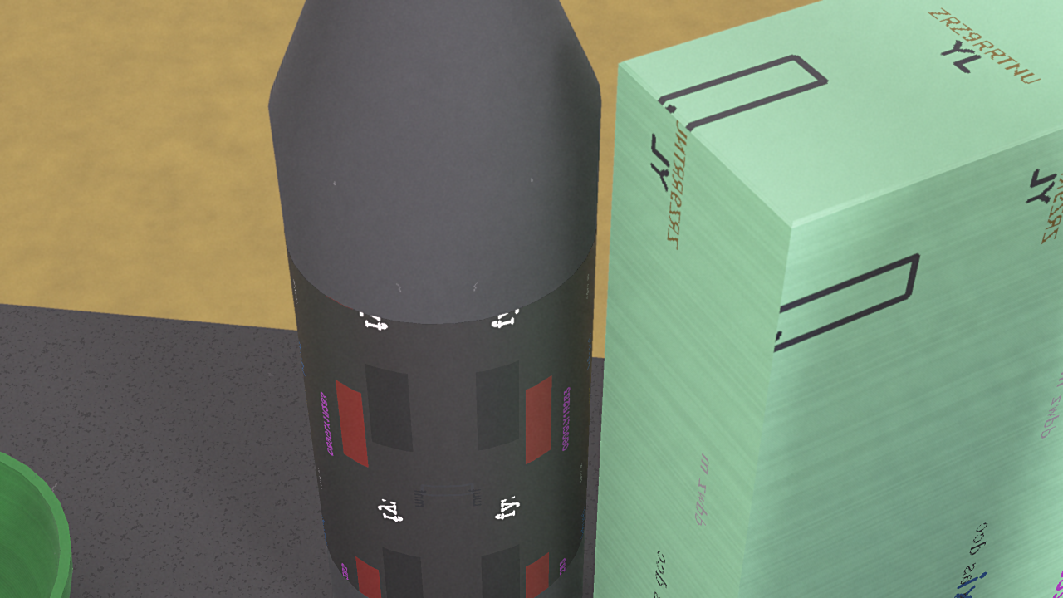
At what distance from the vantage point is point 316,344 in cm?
37.7

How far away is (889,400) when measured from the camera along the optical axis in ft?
1.082

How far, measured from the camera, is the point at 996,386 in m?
0.349

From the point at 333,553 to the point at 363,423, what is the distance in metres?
0.071

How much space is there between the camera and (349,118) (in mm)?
328

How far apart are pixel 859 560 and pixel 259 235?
1750 millimetres

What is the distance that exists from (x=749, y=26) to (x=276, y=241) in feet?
5.781

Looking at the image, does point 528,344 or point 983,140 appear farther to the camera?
point 528,344

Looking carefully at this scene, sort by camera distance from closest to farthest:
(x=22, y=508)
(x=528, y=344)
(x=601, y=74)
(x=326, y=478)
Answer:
(x=528, y=344) → (x=326, y=478) → (x=22, y=508) → (x=601, y=74)

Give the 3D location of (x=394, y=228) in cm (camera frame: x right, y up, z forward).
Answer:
(-2.9, 1.5, 33.6)

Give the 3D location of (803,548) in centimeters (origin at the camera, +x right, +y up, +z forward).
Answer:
(6.1, -5.6, 35.0)

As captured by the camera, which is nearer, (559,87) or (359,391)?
(559,87)

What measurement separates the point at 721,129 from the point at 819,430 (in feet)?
0.225

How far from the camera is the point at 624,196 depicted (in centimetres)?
33.5

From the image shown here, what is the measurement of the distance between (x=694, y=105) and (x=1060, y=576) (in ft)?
0.670

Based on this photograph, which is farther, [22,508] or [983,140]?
[22,508]

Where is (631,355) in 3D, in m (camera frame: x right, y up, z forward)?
(0.023, -0.013, 0.358)

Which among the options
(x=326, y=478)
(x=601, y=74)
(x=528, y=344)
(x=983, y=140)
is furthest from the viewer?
(x=601, y=74)

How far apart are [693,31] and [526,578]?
6.816 feet

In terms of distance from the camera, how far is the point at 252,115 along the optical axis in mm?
2258

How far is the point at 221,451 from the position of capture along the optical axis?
0.527 m

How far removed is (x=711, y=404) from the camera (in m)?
0.329

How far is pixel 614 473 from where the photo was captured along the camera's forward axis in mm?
390
